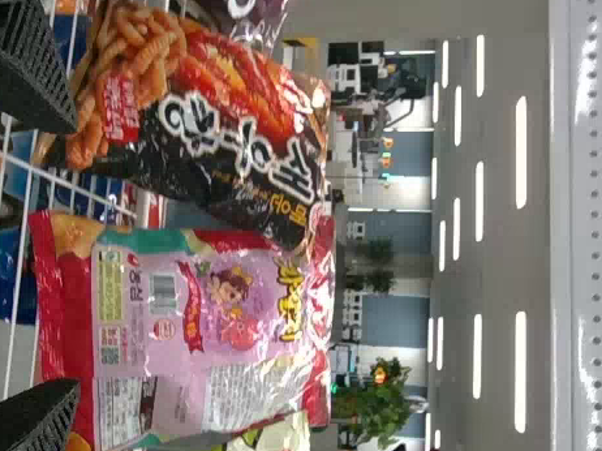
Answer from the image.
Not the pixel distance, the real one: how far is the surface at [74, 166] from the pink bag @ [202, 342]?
about 14.1 cm
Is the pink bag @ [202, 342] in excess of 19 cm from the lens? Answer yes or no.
yes
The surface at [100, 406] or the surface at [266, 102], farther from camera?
the surface at [266, 102]
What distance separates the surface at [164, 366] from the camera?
about 33.1 cm
